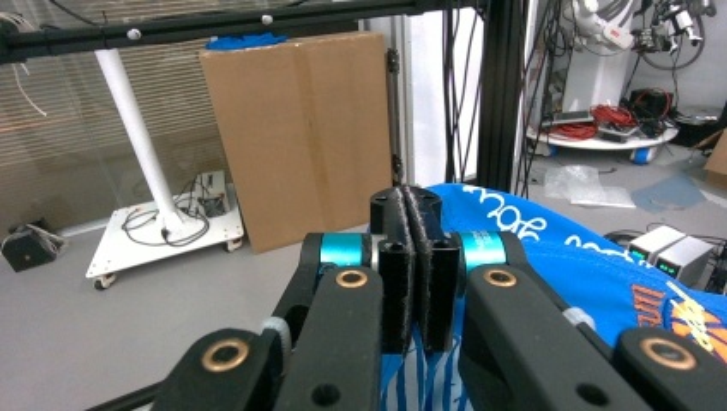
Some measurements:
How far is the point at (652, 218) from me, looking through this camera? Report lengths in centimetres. Roughly 174.8cm
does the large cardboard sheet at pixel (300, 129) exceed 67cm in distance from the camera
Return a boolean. True
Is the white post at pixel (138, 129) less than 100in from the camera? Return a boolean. True
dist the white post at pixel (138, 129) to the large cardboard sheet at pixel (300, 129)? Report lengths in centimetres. Roughly 70.8cm
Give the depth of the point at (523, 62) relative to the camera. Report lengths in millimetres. Roughly 990mm
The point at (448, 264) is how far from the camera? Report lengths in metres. Roughly 0.085m
